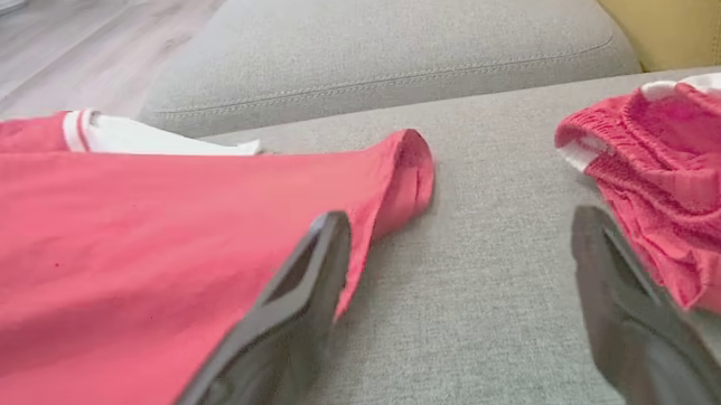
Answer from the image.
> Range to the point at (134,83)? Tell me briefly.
I'd say 175.1 cm.
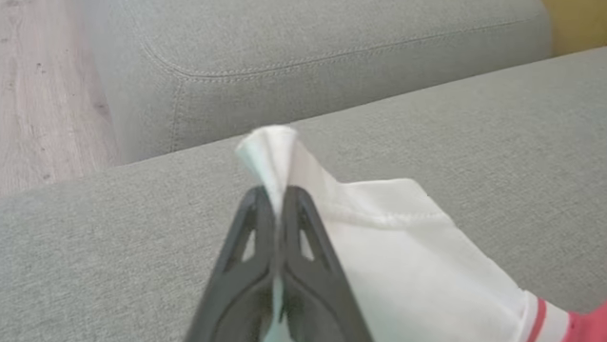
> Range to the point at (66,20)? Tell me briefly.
I'd say 110.5 cm.
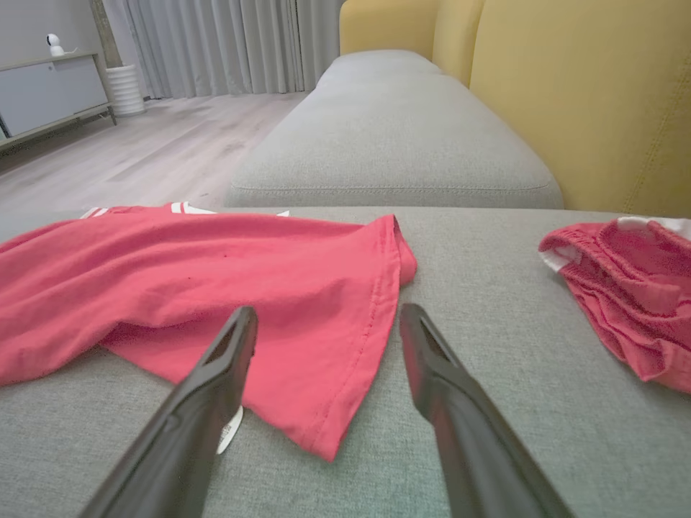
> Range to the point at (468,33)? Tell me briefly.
I'd say 141.9 cm.
